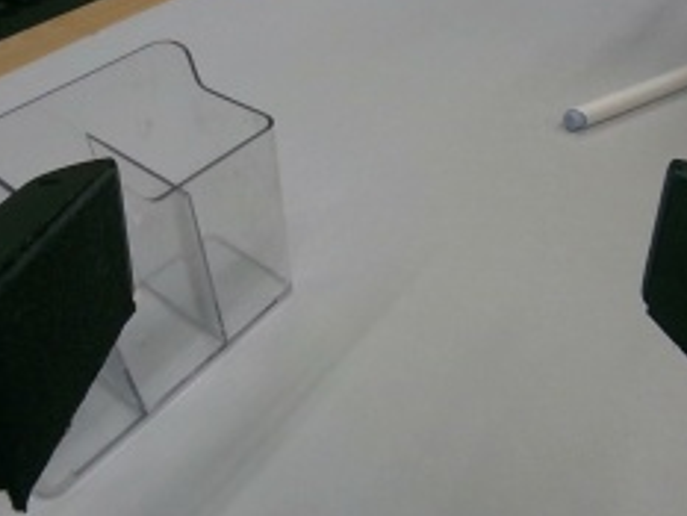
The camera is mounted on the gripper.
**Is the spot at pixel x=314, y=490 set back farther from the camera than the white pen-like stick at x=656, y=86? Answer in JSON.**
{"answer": false}

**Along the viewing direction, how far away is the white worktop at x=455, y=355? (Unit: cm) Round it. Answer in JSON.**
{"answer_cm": 26}

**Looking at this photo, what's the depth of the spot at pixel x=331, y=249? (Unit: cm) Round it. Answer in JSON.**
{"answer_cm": 30}

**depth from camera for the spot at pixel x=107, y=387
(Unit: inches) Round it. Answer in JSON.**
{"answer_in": 9}

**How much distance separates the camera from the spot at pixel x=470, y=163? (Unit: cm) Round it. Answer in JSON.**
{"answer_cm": 35}

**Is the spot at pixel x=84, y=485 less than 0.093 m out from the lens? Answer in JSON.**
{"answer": false}

